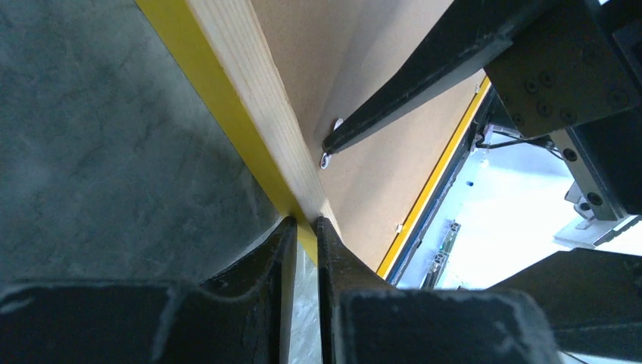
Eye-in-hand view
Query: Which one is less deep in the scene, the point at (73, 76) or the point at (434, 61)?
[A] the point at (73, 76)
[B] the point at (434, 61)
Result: [A]
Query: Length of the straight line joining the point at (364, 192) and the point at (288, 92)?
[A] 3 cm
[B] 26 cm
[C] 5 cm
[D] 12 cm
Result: [D]
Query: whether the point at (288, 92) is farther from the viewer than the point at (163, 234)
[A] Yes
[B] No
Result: [A]
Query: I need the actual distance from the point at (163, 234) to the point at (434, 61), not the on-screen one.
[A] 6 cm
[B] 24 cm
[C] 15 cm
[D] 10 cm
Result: [D]
